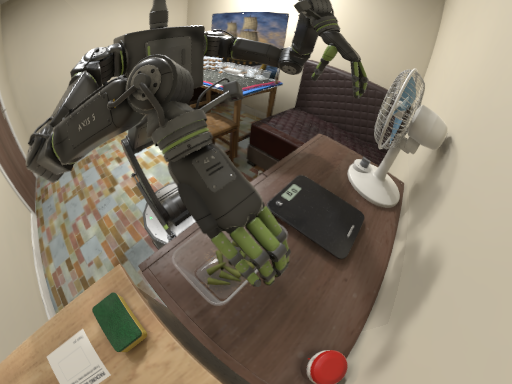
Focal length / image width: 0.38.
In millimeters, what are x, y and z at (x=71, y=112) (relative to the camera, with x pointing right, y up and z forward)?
(-257, 111, 168)

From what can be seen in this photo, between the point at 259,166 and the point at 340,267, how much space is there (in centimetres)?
147.4

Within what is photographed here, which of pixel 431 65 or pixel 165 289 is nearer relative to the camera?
pixel 165 289

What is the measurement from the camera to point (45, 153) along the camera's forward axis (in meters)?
0.164

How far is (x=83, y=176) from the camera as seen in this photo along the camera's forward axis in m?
1.489

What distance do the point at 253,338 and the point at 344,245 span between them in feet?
0.880

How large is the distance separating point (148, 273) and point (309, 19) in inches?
27.11

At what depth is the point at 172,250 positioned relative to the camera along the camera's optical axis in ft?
1.176

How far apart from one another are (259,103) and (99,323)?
8.952ft

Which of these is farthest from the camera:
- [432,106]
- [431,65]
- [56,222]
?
[56,222]

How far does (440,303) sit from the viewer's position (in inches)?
5.29

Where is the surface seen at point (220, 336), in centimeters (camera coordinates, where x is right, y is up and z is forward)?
(-5.9, -24.0, 25.9)

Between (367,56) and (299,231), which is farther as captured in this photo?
(367,56)

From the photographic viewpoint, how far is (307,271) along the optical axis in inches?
14.19

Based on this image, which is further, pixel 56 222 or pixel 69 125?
pixel 56 222

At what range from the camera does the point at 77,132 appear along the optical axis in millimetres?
172

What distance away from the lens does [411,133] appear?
385 millimetres

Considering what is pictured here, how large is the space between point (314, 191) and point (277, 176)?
0.375ft

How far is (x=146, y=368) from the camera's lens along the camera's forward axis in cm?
19.0

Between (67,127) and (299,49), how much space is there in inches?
24.30

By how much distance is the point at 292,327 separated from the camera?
280mm

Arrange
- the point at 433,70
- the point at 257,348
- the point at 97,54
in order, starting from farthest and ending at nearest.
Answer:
the point at 433,70
the point at 97,54
the point at 257,348

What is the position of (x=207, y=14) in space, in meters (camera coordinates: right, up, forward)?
(-0.748, 2.736, 2.059)
